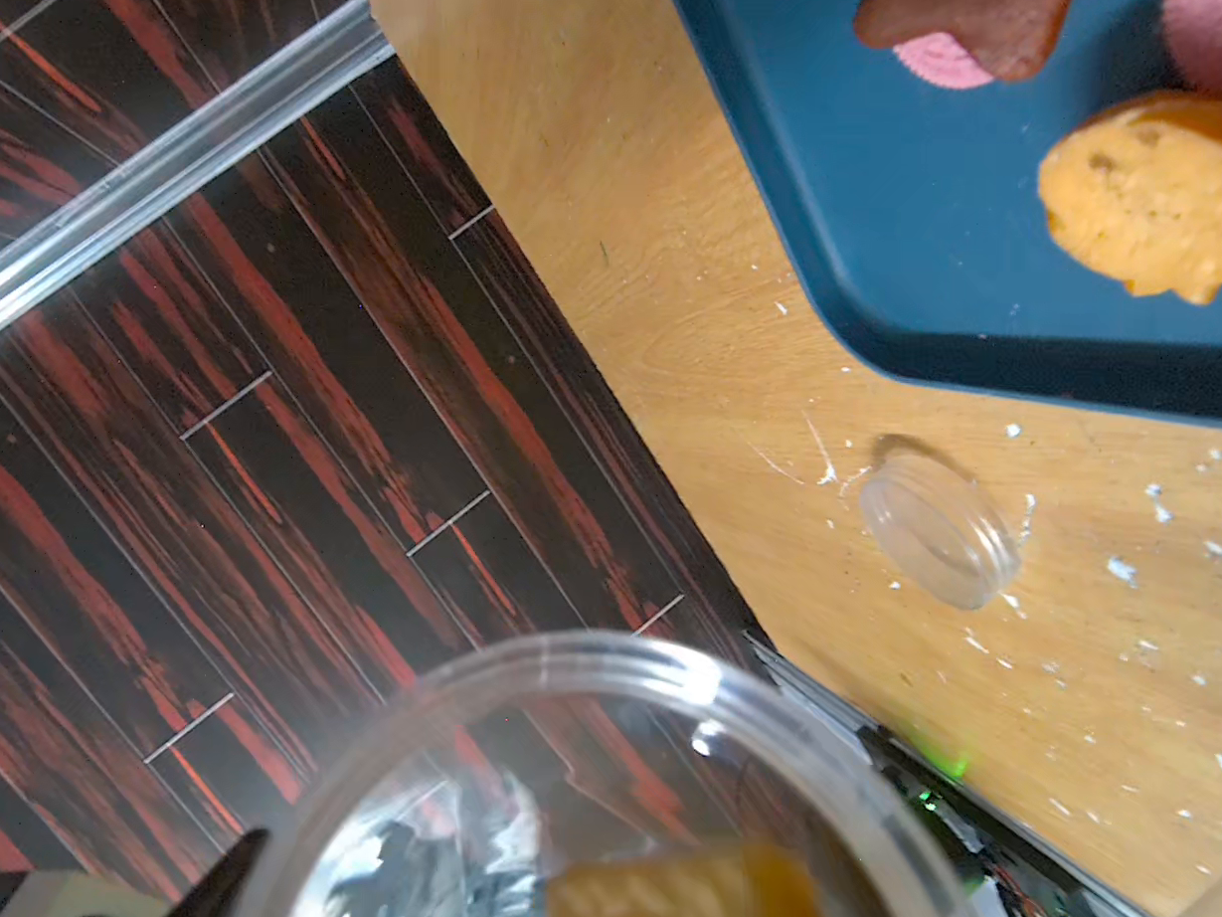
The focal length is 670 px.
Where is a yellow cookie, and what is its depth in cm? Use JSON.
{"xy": [1165, 190], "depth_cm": 12.1}
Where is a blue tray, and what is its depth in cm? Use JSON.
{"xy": [893, 169], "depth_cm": 19.3}
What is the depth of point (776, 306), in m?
0.30
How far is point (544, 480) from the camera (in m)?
0.74
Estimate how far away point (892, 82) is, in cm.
17.5
